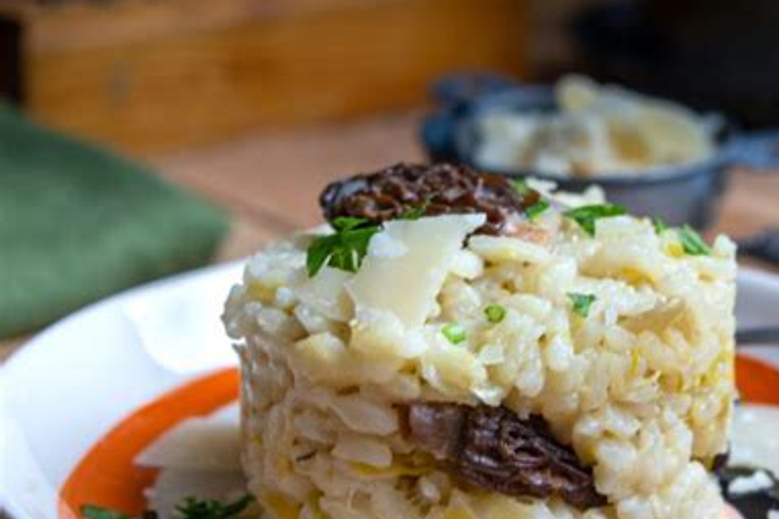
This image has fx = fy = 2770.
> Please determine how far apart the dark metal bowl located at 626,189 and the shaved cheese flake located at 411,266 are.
approximately 19.4 centimetres
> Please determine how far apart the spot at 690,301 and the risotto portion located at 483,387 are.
approximately 5.0 centimetres
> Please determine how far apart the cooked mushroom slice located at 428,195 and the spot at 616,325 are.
approximately 4.9 centimetres
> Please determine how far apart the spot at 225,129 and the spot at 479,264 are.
approximately 40.1 centimetres
